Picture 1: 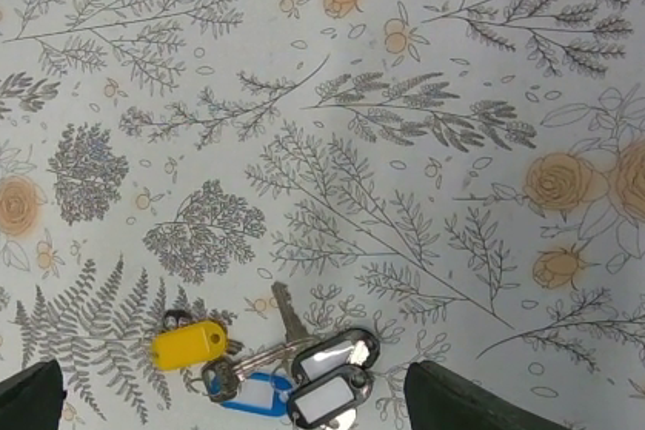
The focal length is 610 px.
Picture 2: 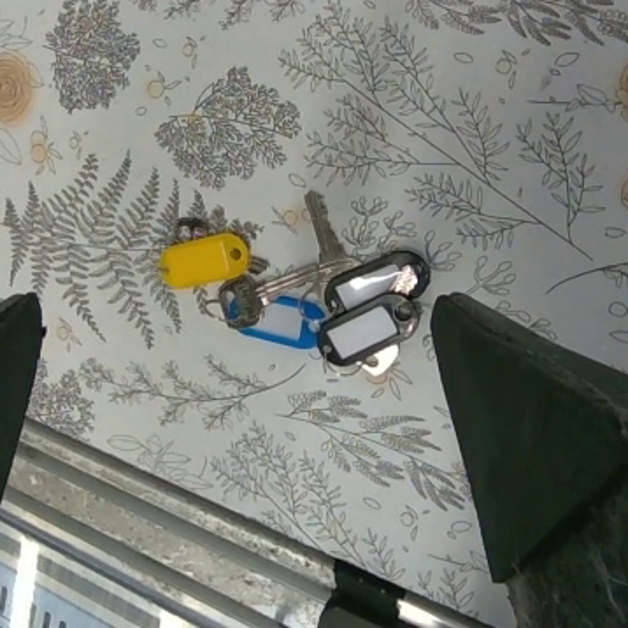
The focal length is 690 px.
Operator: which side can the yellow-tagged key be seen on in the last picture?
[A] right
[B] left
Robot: B
